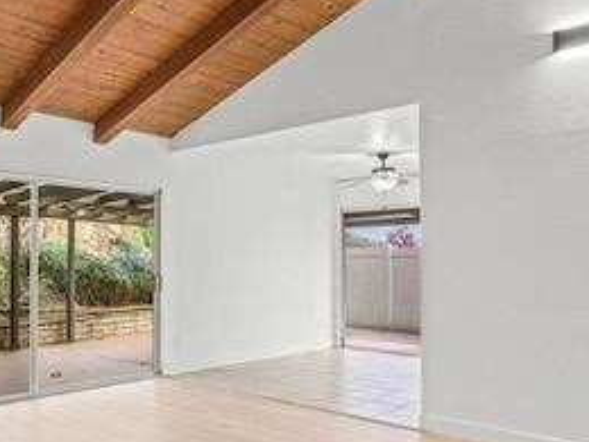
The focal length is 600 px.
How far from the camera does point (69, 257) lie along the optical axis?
725 centimetres

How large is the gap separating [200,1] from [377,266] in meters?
7.25

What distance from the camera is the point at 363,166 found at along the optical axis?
8.71 m

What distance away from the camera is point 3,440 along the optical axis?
12.9ft

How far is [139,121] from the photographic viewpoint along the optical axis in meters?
6.27

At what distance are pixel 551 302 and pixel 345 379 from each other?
2.77 m

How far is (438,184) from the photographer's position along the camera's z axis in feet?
16.0

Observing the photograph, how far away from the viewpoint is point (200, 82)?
5.93m

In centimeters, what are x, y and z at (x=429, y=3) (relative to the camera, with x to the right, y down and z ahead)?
(94, -162, 505)

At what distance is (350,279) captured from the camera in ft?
37.6

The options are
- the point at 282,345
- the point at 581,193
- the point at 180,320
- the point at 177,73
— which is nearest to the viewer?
the point at 581,193

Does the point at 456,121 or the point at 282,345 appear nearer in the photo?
the point at 456,121

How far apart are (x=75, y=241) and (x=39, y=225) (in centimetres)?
166

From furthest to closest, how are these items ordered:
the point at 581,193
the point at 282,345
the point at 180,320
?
the point at 282,345
the point at 180,320
the point at 581,193

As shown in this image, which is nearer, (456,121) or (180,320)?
(456,121)

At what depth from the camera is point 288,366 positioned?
7.42 m

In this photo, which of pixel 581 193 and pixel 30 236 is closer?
pixel 581 193

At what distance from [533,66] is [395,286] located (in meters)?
6.88

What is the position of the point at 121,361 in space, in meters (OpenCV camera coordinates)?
(-2.21, 1.78, 7.19)

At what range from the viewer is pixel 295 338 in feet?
28.0

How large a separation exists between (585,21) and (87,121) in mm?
4224

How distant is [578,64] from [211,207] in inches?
163

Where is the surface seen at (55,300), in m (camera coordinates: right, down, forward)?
(-3.14, 1.03, 7.36)
